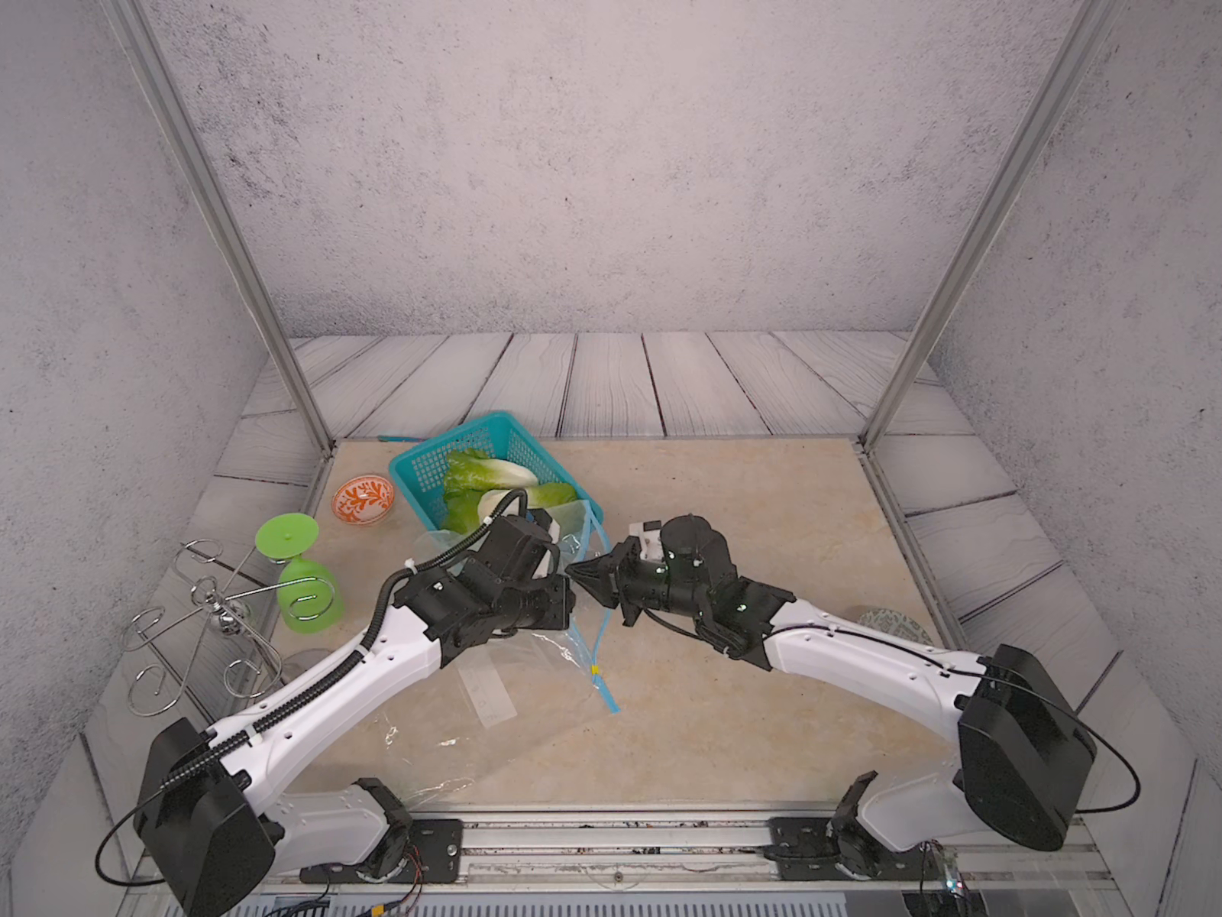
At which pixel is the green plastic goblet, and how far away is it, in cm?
(310, 599), 68.0 cm
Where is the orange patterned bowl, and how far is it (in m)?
(365, 498), 1.111 m
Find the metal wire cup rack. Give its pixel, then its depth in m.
(225, 608), 0.650 m
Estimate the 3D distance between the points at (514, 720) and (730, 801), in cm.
32.1
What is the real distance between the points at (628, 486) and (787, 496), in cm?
31.3
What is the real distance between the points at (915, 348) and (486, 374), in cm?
81.3
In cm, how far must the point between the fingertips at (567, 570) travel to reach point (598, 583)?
7.8
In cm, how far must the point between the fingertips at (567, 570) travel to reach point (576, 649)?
10.5
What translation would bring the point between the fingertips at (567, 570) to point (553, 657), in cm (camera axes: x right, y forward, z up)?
-1.8, 0.2, -11.7
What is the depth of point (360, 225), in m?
0.929
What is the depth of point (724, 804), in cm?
79.9
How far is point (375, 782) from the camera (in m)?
0.690
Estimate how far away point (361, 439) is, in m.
1.272
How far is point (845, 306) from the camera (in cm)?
103.7
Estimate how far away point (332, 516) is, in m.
1.048
